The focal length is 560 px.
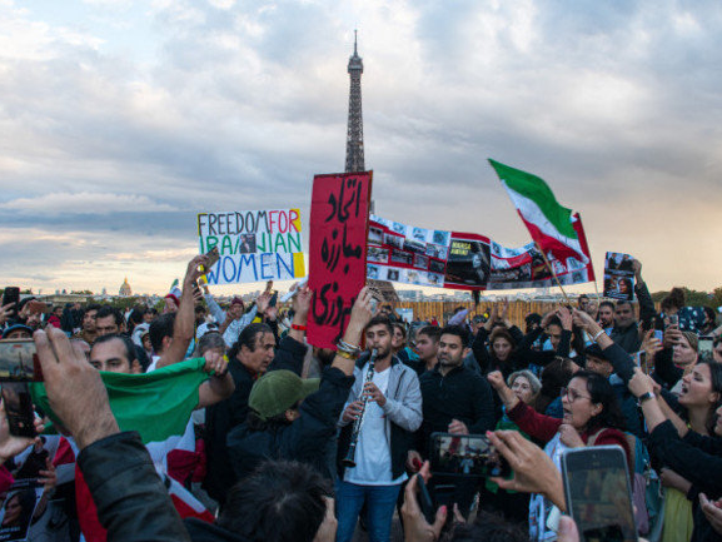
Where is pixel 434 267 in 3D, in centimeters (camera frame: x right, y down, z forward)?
(108, -6, 819)

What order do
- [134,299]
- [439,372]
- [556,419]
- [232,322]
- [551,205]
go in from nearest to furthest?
1. [556,419]
2. [439,372]
3. [551,205]
4. [232,322]
5. [134,299]

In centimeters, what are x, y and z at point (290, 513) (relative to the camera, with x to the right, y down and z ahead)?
(-24, 82, 188)

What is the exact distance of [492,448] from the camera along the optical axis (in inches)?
96.2

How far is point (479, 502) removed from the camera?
4642mm

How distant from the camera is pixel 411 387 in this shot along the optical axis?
184 inches

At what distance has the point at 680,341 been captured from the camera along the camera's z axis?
507cm

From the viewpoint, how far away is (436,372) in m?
5.19

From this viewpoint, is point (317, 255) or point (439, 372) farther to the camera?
point (439, 372)

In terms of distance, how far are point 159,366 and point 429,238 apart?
194 inches

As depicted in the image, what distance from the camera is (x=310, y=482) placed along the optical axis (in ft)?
6.62

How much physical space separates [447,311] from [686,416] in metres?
26.9

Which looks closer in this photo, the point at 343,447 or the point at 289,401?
the point at 289,401

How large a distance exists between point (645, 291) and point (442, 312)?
26336 millimetres

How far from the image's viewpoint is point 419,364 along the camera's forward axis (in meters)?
7.03

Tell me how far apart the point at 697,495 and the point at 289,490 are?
105 inches

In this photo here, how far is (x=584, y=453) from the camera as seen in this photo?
1.52 meters

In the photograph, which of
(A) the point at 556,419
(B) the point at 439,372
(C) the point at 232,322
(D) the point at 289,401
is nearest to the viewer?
(D) the point at 289,401

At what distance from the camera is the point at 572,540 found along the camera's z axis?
134cm

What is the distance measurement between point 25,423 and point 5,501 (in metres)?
0.98

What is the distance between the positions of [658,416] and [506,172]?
3.54 metres

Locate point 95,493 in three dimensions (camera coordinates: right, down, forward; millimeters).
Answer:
(-607, 509, 1278)

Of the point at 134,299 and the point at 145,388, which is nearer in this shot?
the point at 145,388
